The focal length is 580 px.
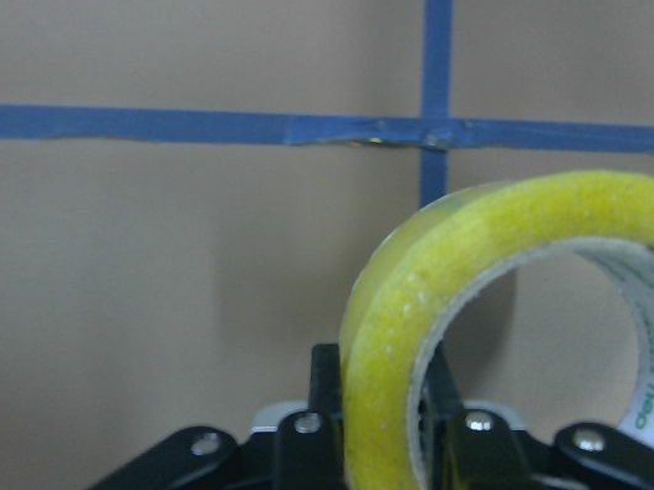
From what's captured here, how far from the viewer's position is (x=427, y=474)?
132 millimetres

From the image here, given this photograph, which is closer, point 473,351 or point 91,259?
point 91,259

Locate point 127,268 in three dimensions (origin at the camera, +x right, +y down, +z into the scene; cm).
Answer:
(-6.9, 0.8, 20.0)

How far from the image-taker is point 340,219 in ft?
0.696

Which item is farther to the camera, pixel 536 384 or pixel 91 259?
pixel 536 384

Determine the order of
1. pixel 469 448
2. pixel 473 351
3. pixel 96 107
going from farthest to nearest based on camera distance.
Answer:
pixel 473 351, pixel 96 107, pixel 469 448

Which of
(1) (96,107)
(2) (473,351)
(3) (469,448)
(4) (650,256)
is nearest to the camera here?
(3) (469,448)

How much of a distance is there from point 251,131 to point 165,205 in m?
0.040

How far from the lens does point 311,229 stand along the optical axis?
0.691 ft

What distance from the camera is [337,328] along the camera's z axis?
21.5cm

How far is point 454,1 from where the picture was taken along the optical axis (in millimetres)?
216

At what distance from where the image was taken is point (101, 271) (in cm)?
19.9

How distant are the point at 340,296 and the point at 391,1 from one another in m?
0.110

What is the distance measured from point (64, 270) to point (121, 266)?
19 mm

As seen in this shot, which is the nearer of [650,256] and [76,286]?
[650,256]

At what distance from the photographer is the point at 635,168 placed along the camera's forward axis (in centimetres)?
22.7

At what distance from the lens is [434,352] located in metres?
0.145

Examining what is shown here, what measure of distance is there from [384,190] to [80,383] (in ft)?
0.419

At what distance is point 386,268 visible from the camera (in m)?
0.139

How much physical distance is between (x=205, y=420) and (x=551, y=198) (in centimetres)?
14.3

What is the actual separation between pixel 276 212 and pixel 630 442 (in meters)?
0.135

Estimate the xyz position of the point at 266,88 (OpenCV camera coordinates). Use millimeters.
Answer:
(-22, -56, 207)

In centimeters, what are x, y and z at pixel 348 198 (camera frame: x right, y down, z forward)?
(0.8, -1.7, 21.3)
